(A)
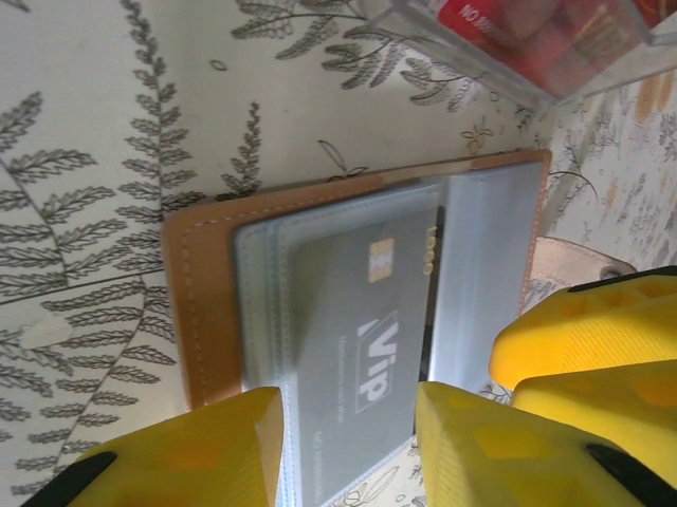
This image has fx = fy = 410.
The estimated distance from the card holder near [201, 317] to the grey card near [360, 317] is 0.042 m.
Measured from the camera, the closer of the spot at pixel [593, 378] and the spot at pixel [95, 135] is the spot at pixel [95, 135].
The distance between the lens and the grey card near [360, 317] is 0.109 m.
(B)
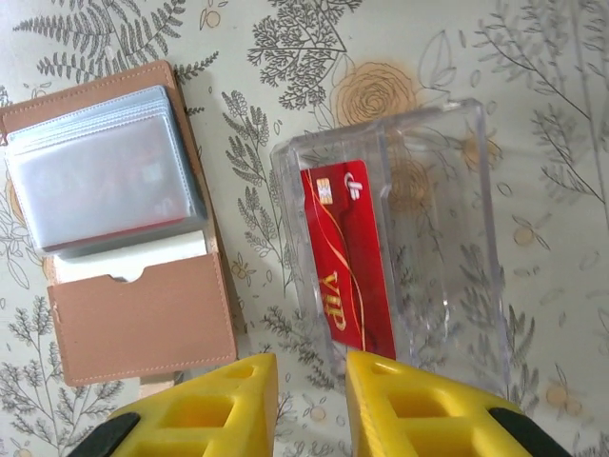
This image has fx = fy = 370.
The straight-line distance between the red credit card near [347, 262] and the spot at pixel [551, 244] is 0.106 m.
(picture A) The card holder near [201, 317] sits 0.085 m from the camera.
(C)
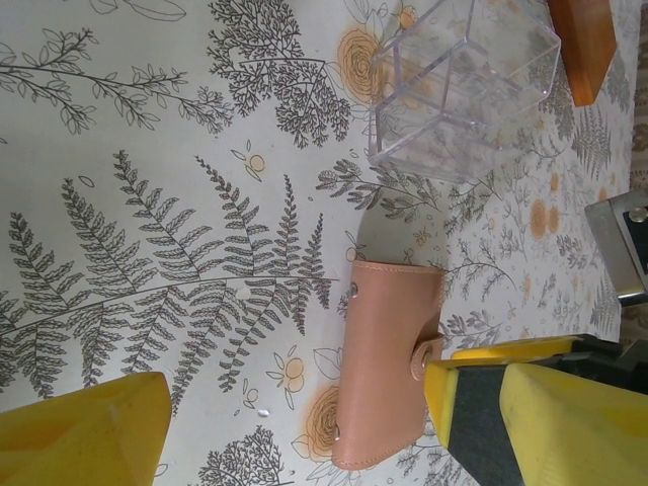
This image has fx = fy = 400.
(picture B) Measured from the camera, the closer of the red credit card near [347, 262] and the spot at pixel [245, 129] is the red credit card near [347, 262].
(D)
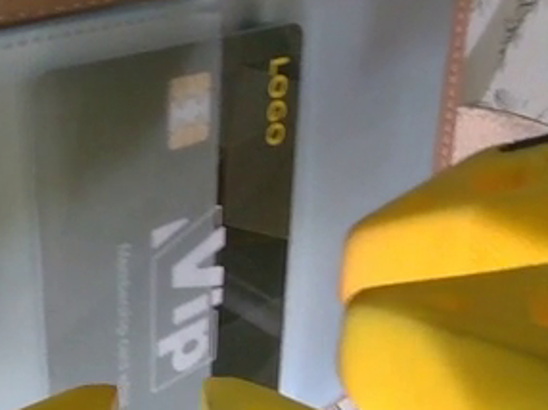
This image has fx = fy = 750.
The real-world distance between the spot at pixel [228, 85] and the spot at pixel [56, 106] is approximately 0.032 m.
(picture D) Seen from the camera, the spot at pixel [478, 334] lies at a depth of 0.092 m.
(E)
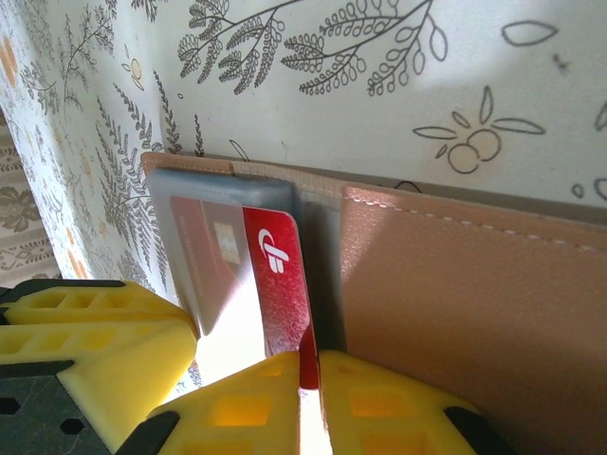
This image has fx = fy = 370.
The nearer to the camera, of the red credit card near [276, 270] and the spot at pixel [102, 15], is the red credit card near [276, 270].
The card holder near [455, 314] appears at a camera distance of 0.063 m.
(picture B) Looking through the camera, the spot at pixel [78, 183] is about 0.192 m away.
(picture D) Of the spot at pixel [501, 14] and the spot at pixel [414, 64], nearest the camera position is the spot at pixel [414, 64].
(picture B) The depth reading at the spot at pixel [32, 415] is 0.241 m.
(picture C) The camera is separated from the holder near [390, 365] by 0.205 m.
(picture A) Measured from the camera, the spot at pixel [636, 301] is 0.121 m away.
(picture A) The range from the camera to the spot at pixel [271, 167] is 0.092 m.
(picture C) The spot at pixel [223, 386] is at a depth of 0.169 m.
